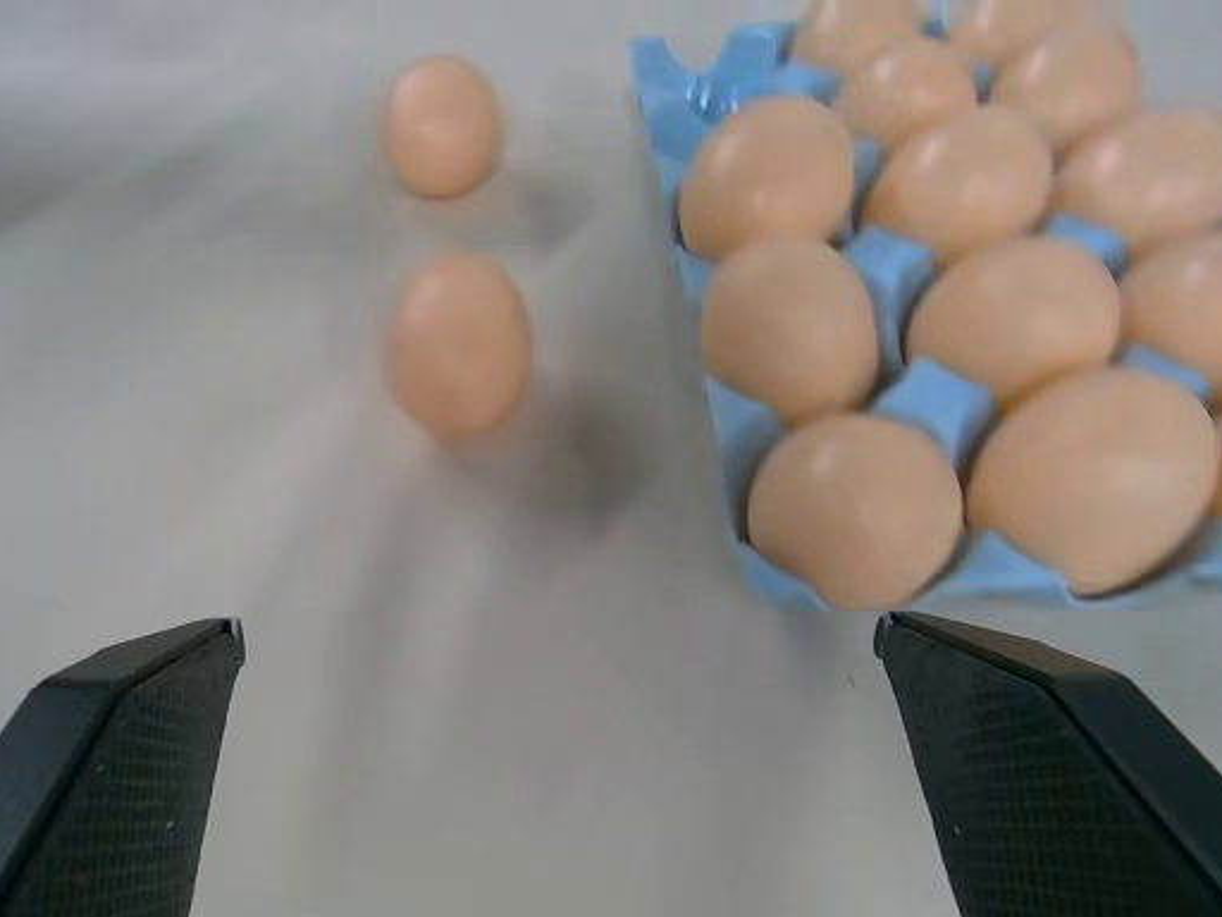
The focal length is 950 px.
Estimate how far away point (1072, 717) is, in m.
0.071
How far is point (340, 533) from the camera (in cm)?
23.6
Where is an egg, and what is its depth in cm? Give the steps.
Position in the image: (1094, 478)
Endpoints: (1010, 413), (1191, 529)
Apparent size = sqrt((1191 - 1010)^2 + (529 - 413)^2) = 215 px
Physical size: about 4.0 cm
Distance = focal length * physical size / apparent size = 950 * 4.0 / 215 = 17.7 cm
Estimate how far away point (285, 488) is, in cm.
24.7
